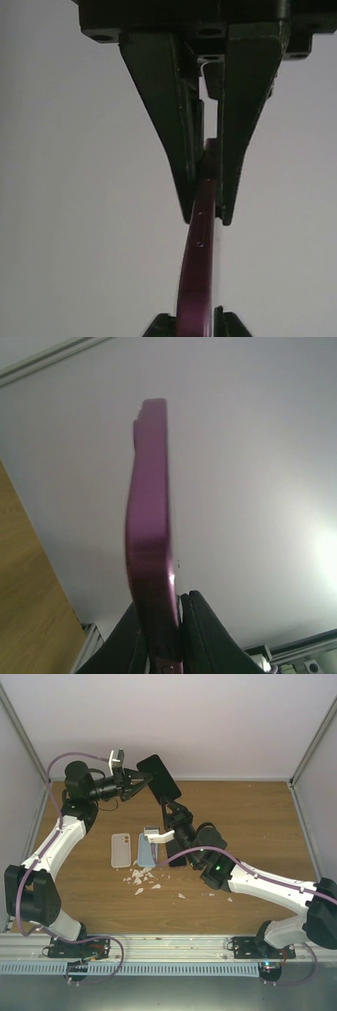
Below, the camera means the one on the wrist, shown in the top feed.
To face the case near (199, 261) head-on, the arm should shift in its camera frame up.
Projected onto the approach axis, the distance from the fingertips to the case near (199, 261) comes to 1cm.
